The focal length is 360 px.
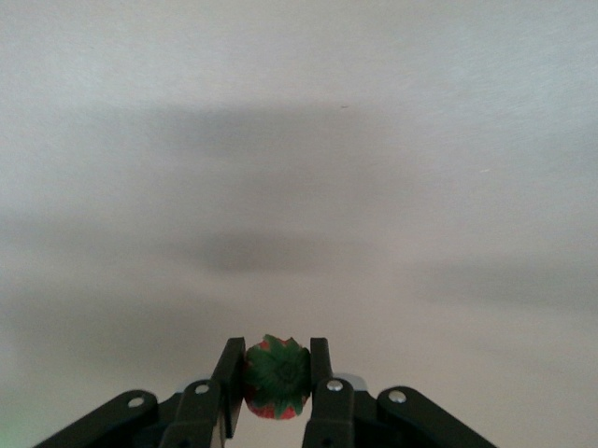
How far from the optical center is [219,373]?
0.421 feet

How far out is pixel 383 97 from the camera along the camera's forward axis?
24.0cm

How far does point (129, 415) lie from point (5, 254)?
35.6 centimetres

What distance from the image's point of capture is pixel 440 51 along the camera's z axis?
22.5 cm

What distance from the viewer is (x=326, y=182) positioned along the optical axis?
0.267 metres

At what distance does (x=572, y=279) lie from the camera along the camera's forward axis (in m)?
0.251

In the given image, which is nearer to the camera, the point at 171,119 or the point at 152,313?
the point at 171,119

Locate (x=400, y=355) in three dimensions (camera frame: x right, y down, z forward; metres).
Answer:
(0.082, 0.108, 0.298)

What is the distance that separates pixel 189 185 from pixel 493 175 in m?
0.225

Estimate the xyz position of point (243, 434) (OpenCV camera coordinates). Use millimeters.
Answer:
(-58, 208, 356)

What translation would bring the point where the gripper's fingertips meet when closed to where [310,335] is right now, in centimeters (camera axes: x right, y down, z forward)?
(1.9, 3.5, 14.7)

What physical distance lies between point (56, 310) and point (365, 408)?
0.372 metres

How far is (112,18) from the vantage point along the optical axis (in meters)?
0.261

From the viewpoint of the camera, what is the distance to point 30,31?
277 millimetres

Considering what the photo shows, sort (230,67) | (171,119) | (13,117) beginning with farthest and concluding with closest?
1. (13,117)
2. (171,119)
3. (230,67)

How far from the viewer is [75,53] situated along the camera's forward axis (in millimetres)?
275

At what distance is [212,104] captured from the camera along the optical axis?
26.6 centimetres

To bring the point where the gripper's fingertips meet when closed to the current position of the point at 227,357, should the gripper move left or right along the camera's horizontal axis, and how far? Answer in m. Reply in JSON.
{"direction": "left", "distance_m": 0.018}

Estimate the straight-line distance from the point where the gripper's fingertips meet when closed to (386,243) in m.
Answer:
0.139

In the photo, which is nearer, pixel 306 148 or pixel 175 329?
pixel 306 148

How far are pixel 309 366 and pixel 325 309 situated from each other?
15.6 cm

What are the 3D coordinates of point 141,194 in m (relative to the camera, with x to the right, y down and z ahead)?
(-0.134, -0.026, 0.303)

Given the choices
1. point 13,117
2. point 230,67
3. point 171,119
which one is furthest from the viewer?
point 13,117

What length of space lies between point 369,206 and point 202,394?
7.30 inches

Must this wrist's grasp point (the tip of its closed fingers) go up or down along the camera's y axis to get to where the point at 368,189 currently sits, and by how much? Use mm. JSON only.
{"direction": "up", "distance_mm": 86}

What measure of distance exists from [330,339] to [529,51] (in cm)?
24.9

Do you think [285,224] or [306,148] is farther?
[285,224]
